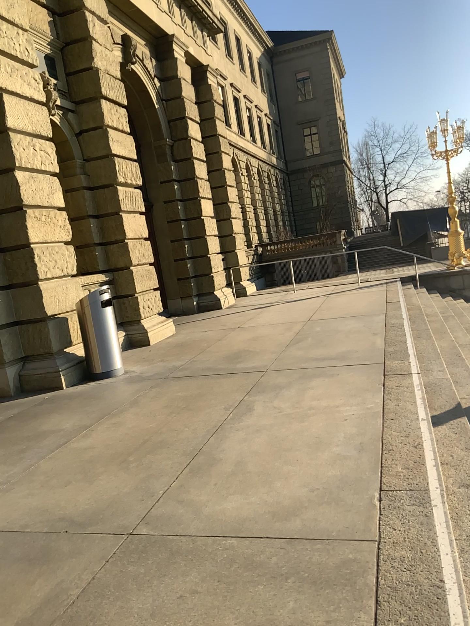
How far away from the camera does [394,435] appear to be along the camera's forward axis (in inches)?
147

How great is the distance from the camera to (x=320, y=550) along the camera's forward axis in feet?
8.33

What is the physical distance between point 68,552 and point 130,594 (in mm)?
598

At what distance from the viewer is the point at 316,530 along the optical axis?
2709 mm

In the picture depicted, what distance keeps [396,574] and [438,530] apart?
1.31 ft

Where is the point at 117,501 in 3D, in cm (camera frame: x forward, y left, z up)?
(335, 75, -126)

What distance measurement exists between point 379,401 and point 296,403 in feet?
2.43

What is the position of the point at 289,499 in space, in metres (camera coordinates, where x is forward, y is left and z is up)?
(3.07, -0.33, -1.14)

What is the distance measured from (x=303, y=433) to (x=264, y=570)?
167cm

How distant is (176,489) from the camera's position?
11.2ft

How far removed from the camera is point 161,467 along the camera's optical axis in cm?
380

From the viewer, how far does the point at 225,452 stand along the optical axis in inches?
153

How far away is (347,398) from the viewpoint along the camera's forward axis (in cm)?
470

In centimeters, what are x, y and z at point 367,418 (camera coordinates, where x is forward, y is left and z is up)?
(418, -107, -90)

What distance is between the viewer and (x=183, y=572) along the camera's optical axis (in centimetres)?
252

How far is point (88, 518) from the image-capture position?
318 centimetres
